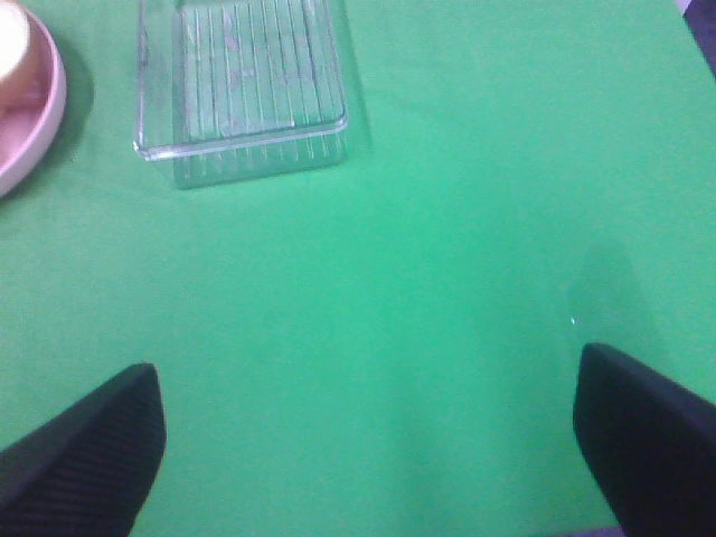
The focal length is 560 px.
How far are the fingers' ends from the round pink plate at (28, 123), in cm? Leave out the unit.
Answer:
39.4
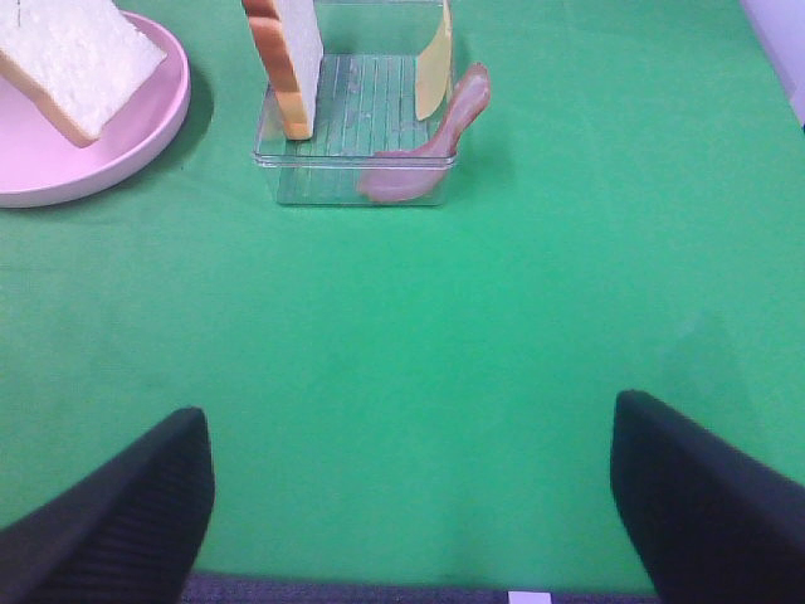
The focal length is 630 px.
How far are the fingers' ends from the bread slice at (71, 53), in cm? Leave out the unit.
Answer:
40.7
